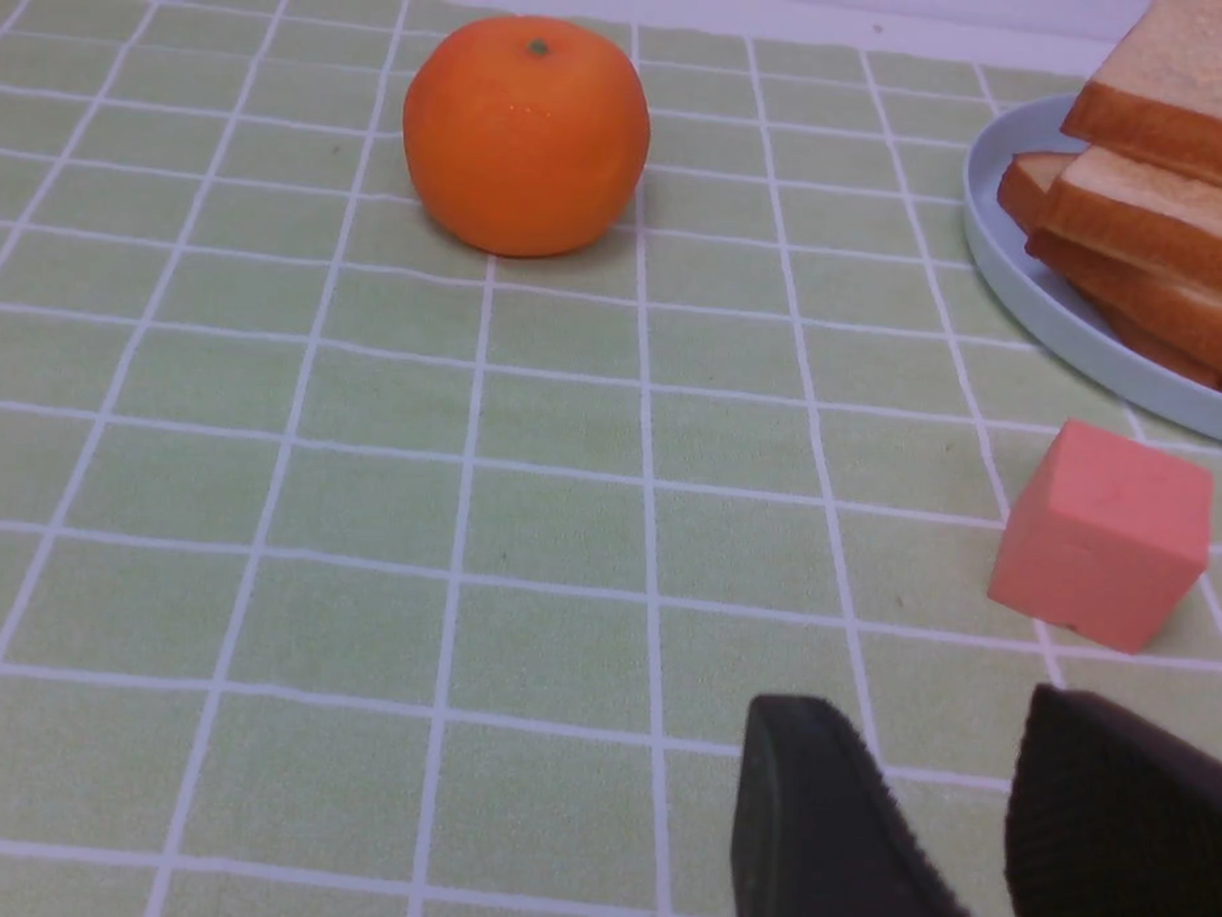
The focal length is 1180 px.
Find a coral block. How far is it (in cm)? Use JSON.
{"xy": [1103, 554], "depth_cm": 27.4}
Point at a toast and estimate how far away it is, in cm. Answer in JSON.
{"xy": [1191, 100], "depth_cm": 34.6}
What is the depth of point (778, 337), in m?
0.360
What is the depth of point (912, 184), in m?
0.428
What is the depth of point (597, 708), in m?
0.263
